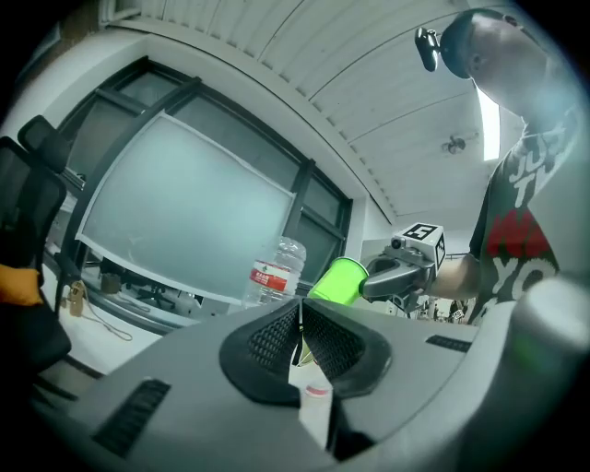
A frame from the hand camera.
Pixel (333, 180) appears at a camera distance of 1.97 m.
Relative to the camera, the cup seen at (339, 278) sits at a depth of 0.18 m.
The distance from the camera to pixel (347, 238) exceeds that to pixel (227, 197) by 0.86 m.
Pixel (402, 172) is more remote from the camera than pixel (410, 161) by 0.23 m.
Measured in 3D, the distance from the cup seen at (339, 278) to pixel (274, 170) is 1.63 m.
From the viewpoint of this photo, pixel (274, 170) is 1.55 m away.
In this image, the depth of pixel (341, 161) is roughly 1.67 m.
